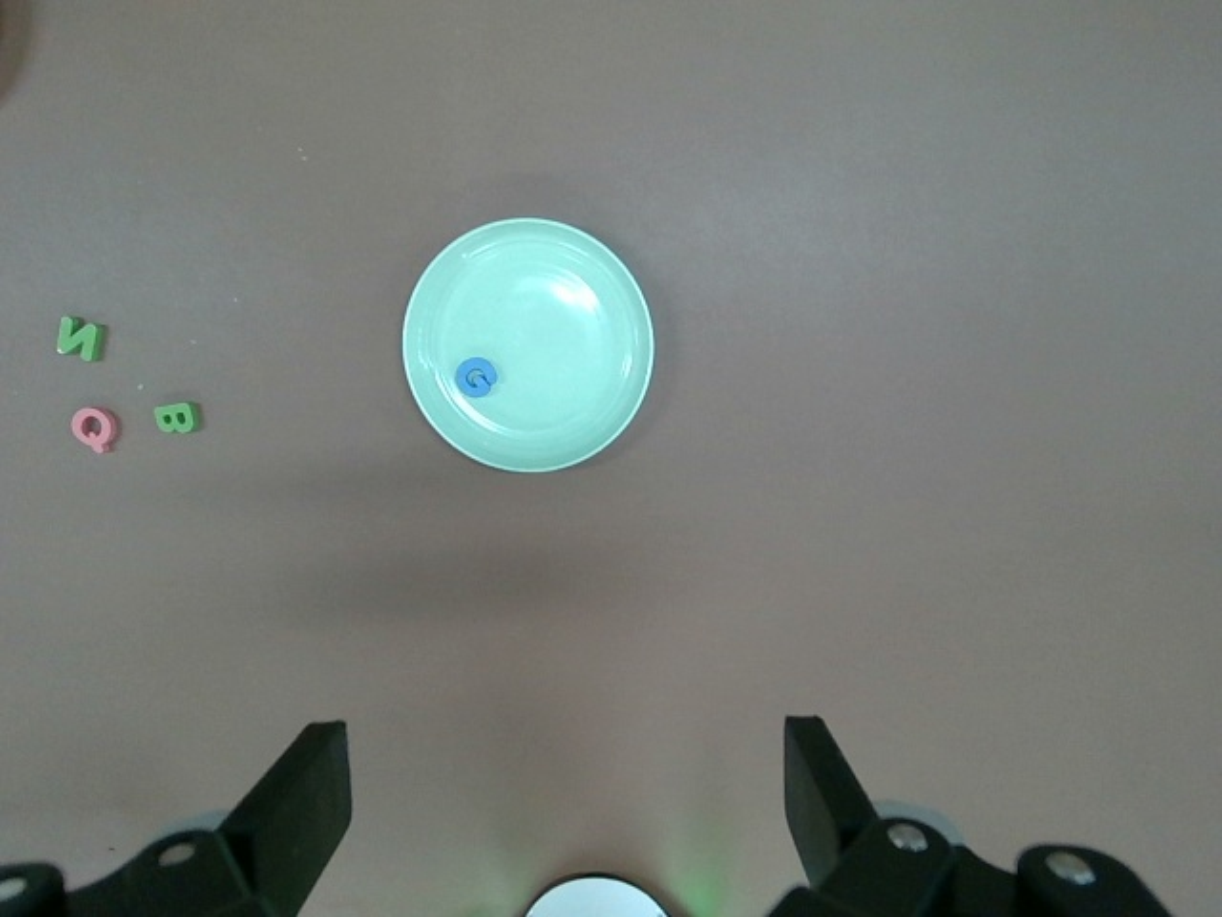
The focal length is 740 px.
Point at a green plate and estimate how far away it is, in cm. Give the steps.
Position in the image: (527, 333)
Endpoints: (527, 218), (527, 470)
Size in the image = 470 − 218 = 252 px
Real size ≈ 19.7 cm
Depth = focal length × real size / size in the image = 740 × 19.7 / 252 = 57.8 cm
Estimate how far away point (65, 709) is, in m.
0.672
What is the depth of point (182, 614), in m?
0.653
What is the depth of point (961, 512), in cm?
62.3
